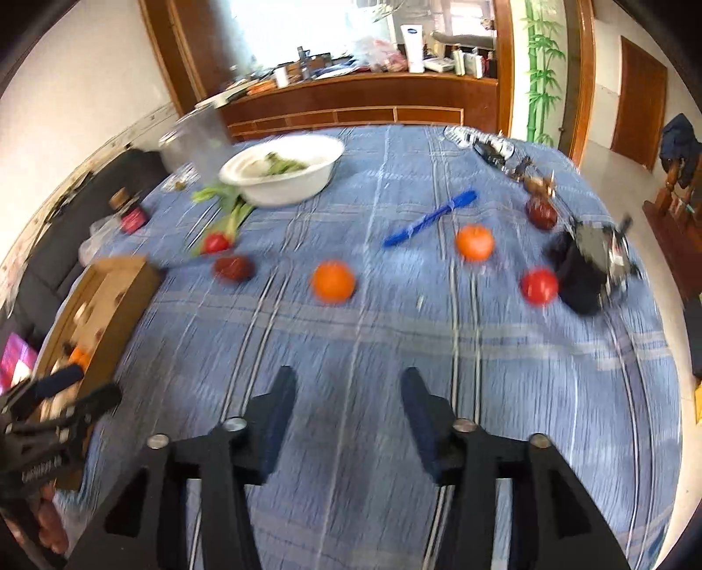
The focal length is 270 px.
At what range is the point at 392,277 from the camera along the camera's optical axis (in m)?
0.212

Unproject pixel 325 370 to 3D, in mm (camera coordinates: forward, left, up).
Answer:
(178, 14, -46)

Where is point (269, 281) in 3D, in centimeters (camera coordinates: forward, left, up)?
(23.6, 7.0, 1.9)

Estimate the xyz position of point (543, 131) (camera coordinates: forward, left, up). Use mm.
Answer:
(584, -664, 578)

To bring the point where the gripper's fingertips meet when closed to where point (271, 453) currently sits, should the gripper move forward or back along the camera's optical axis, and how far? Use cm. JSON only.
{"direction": "back", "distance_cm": 5.8}

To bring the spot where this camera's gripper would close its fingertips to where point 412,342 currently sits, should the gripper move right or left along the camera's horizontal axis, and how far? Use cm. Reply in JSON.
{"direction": "right", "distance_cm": 4.3}

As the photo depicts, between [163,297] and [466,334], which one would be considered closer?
[466,334]

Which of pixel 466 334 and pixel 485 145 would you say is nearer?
pixel 466 334

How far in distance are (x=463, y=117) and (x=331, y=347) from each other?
31.10 inches

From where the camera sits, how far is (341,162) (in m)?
0.350

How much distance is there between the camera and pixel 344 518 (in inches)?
4.62

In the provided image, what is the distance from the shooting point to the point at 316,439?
150 millimetres

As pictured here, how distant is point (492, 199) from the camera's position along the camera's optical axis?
0.252m

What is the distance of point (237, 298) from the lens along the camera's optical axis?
23.0cm

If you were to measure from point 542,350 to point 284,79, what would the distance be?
1064 mm

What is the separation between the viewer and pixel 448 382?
0.158 meters

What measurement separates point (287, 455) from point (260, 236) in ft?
0.727

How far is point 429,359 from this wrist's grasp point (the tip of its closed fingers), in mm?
67

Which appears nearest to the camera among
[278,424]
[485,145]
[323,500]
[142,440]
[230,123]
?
[278,424]

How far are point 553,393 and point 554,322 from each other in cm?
5.9

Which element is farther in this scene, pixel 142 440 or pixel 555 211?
pixel 555 211

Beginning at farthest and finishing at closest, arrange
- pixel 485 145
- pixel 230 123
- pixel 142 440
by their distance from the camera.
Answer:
1. pixel 230 123
2. pixel 485 145
3. pixel 142 440

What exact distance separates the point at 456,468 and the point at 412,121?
33.85 inches

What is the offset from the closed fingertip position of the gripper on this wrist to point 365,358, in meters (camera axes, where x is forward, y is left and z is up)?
(0.049, -0.011, -0.001)

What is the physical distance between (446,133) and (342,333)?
387 millimetres

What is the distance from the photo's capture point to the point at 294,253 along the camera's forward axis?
0.247m

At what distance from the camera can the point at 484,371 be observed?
0.155 m
